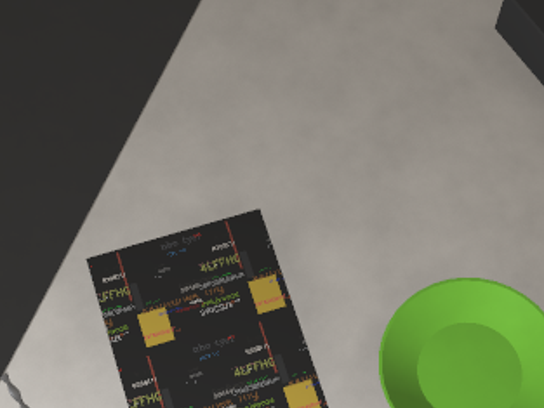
The camera is separated from the book at (212, 361) by 42 inches.
The camera is separated from the surface at (489, 374) by 43 inches.
The Euclidean distance from the book at (212, 361) to the surface at (277, 316) measures 3 inches.
